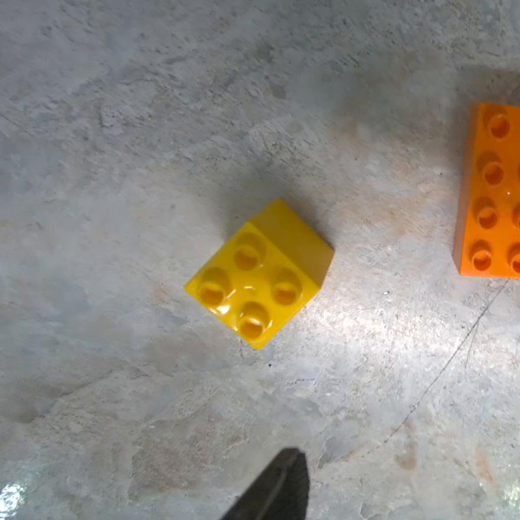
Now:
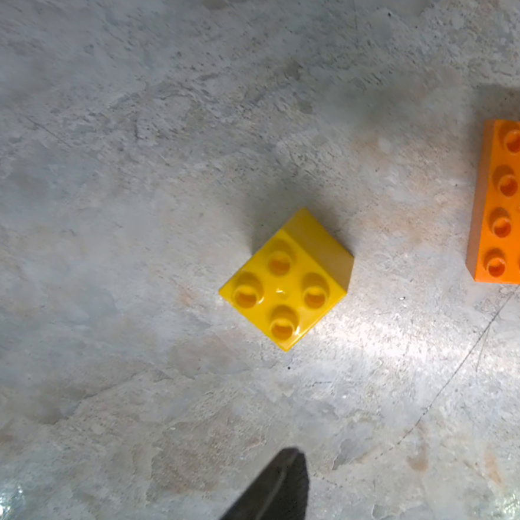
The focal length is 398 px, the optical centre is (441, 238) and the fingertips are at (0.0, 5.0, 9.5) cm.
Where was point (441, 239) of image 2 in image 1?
[426, 230]
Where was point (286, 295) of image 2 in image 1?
[256, 291]
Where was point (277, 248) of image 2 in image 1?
[243, 241]
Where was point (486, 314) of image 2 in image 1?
[475, 309]
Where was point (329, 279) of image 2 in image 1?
[301, 274]
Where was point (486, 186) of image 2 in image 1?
[470, 174]
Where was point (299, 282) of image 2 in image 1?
[268, 277]
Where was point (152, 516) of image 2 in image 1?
[135, 514]
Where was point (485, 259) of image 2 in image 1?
[470, 252]
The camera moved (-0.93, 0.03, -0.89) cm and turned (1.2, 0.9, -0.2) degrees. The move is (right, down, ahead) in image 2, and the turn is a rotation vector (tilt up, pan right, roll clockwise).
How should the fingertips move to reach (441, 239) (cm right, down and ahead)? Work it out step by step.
In image 1: (426, 230)
Lens distortion: small
Corrected for the turn = (426, 230) rotated by (-1.2, -0.9, 0.2) degrees = (420, 238)
Parallax in x = 420 - 441 = -21 px
Pixels from centre = 420 - 441 = -21 px
Depth = (focal length · move right - pixels from centre · move ahead) / parallax = (398 · (-0.93) - (-21) · (-0.89)) / (-21) = (-370.14 - 18.69) / (-21) = -388.83 / (-21) = 18.5 cm
Right of the camera = (x - centre x) · depth / focal length = (441 - 441) · 18.5 / 398 = 0.0 cm
Down from the camera = (y - centre y) · depth / focal length = (239 - 238) · 18.5 / 398 = 0.0 cm
From the fingertips = (right, down, depth) - fingertips = (0.0, 0.0, 18.5) - (0.0, 5.0, 9.5) = (0.0, -5.0, 9.0) cm
If I closed now, would that point be between the fingertips? no
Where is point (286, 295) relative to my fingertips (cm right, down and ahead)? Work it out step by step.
In image 1: (256, 291)
Lens distortion: small
Corrected for the turn = (256, 291) rotated by (-1.2, -0.9, 0.2) degrees = (248, 299)
Parallax in x = 248 - 286 = -38 px
Pixels from centre = 248 - 441 = -193 px
Depth = (focal length · move right - pixels from centre · move ahead) / parallax = (398 · (-0.93) - (-193) · (-0.89)) / (-38) = (-370.14 - 171.77) / (-38) = -541.91 / (-38) = 14.3 cm
Right of the camera ≈ -5.6 cm
Down from the camera ≈ 1.9 cm
From the fingertips = (right, down, depth) - fingertips = (-5.6, 1.9, 14.3) - (0.0, 5.0, 9.5) = (-5.6, -3.1, 4.8) cm
If I closed now, would that point be between the fingertips? no
